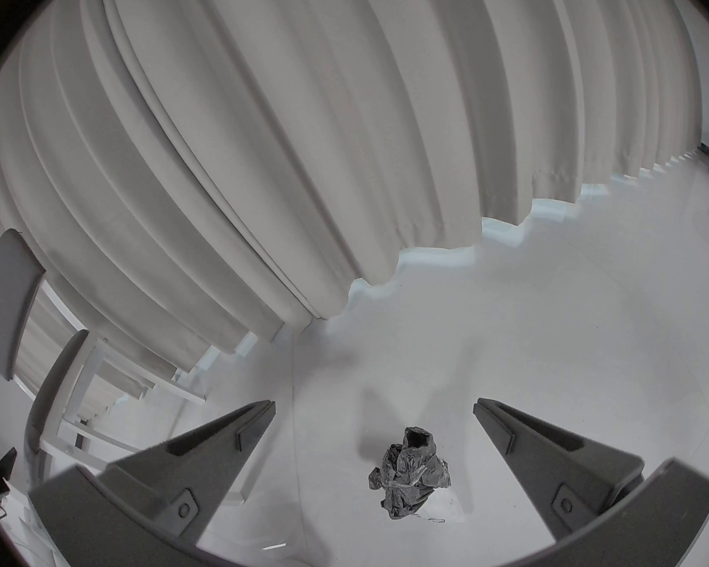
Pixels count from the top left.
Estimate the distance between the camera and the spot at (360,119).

357 mm

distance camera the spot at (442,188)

420 mm

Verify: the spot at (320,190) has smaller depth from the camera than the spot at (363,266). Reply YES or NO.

YES

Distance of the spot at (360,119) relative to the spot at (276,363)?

610 mm

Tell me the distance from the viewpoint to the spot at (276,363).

559 mm

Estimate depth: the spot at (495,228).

539 mm

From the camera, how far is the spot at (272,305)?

496 mm

